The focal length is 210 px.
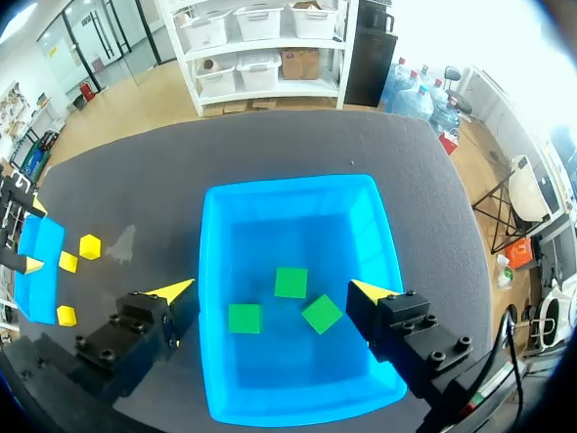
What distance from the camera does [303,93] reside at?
1.294 meters

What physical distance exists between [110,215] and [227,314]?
0.279 metres

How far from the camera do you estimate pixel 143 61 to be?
6.016ft

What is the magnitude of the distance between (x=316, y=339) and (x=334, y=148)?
0.268 m

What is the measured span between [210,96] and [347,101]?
41.37 inches

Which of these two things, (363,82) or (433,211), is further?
(363,82)

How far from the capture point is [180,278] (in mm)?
225

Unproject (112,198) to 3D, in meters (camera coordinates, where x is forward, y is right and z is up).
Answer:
(0.278, -0.322, 0.030)

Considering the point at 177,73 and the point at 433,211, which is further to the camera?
the point at 177,73

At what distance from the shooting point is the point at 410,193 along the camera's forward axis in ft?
0.887

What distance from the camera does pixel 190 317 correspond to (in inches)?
3.39

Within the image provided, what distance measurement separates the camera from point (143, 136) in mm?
342

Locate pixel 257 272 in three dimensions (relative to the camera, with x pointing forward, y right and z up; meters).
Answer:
(0.225, -0.034, -0.063)

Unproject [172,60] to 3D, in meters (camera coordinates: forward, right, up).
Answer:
(2.035, -1.697, 2.322)

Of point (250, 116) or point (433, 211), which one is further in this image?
point (250, 116)

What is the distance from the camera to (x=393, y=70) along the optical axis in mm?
1113

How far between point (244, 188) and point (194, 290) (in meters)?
0.118

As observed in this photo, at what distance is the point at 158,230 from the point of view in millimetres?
252

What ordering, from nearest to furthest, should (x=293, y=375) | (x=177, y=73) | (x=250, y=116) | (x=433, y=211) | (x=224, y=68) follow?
(x=293, y=375) → (x=433, y=211) → (x=250, y=116) → (x=224, y=68) → (x=177, y=73)

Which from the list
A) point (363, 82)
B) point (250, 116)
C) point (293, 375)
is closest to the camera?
point (293, 375)

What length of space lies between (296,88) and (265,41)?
0.447 m

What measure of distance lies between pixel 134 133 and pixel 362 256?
2086 mm

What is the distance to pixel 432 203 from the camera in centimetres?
26.3
